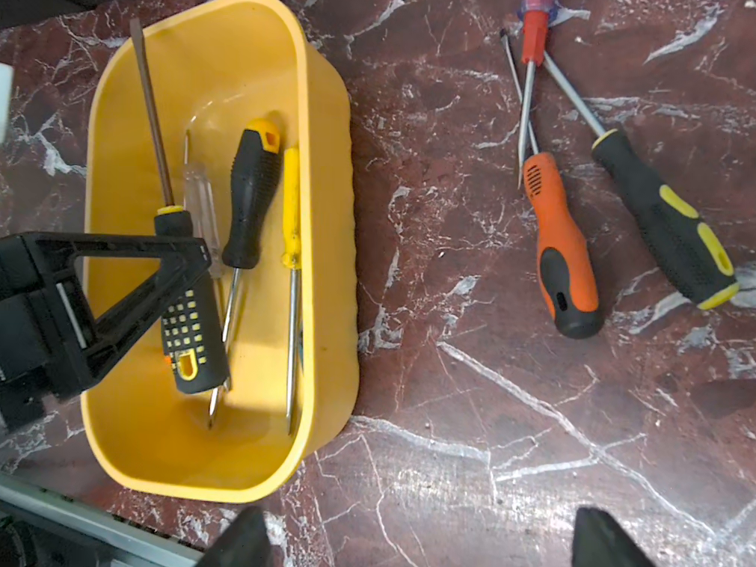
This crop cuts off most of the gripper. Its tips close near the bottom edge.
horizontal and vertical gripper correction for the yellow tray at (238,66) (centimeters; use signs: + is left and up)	(12.0, 4.0)
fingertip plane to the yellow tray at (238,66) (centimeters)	28.0
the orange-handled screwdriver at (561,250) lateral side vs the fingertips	right
